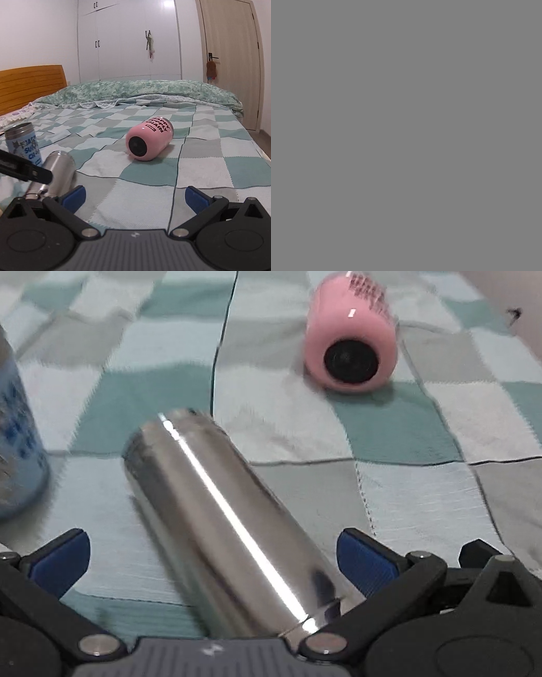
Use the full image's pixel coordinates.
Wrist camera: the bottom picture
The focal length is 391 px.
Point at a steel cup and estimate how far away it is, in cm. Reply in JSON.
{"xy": [227, 526], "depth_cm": 16.6}
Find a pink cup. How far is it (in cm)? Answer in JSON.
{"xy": [351, 334], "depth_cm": 28.3}
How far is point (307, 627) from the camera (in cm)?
13.3
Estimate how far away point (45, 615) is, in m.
0.07
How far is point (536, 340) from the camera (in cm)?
121.8
